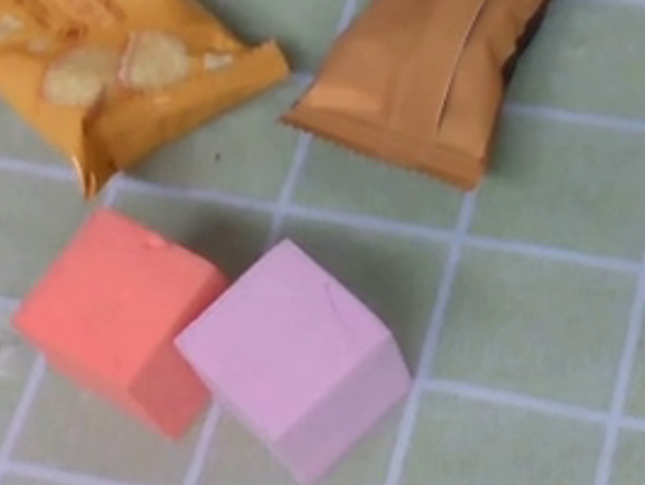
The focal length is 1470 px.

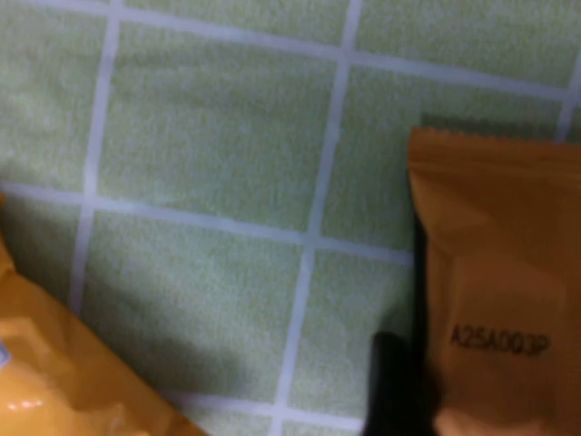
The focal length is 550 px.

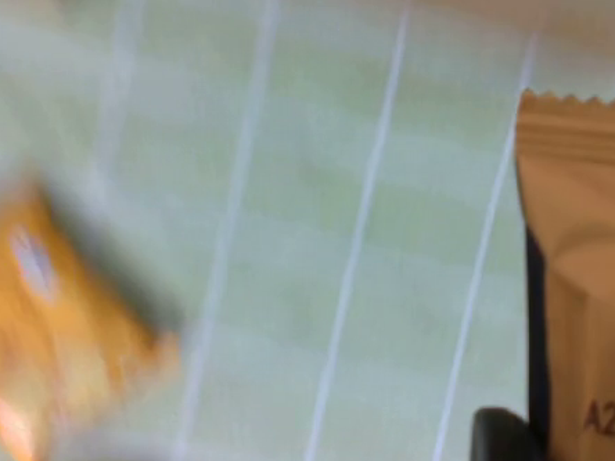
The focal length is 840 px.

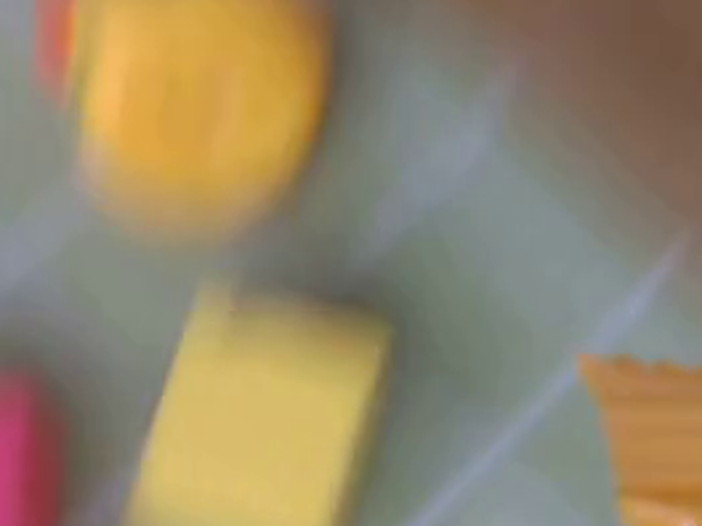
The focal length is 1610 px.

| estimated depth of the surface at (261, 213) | 34 centimeters |
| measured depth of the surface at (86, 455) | 32 centimeters |
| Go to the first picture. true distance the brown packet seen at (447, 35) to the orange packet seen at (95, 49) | 9 centimeters |
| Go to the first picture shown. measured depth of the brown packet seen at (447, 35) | 38 centimeters |
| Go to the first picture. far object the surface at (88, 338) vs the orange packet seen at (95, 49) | the orange packet seen at (95, 49) |
